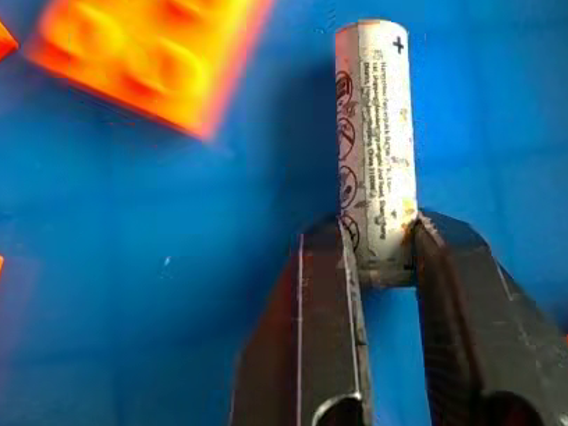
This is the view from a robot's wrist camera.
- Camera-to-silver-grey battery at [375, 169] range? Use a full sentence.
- The depth of the silver-grey battery at [375, 169] is 92 mm.
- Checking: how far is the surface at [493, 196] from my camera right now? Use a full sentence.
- The distance between the camera and the surface at [493, 196] comes out to 108 mm.
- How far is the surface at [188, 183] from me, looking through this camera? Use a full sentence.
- From the lens, the surface at [188, 183] is about 107 mm away.
